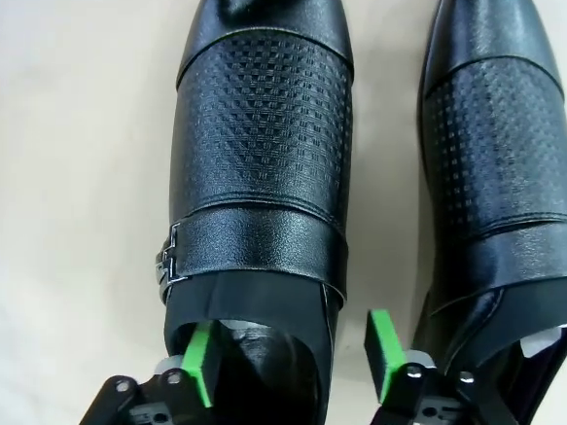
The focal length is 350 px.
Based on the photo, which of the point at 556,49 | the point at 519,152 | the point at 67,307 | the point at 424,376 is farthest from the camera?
the point at 67,307

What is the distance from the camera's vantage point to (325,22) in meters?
0.14

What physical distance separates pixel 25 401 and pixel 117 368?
0.594ft

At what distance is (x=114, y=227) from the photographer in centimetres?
20.8

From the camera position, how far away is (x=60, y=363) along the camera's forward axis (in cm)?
24.9

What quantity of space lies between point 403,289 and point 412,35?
14.6cm

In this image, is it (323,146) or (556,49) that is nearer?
(323,146)

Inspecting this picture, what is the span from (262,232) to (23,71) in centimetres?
21.7

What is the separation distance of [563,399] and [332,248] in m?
0.31

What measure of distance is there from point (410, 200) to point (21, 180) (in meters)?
0.26

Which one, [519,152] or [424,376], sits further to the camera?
[519,152]

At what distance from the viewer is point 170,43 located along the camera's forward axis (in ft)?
0.58

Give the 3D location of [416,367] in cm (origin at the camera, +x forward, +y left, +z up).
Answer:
(9.6, -4.1, -4.7)

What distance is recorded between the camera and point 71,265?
220 mm

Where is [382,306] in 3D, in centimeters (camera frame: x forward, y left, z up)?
(20.7, -6.1, -5.8)

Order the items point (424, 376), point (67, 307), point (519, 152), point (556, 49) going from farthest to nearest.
1. point (67, 307)
2. point (556, 49)
3. point (519, 152)
4. point (424, 376)

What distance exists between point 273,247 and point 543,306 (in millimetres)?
98

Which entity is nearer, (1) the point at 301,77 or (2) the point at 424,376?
(2) the point at 424,376

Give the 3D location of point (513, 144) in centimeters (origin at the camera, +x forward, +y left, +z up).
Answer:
(11.9, -9.2, 2.8)

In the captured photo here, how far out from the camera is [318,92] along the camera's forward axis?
0.439 feet

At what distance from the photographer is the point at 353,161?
186 mm

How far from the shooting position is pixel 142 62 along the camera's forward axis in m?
0.18

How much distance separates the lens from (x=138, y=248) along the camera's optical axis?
0.691 feet
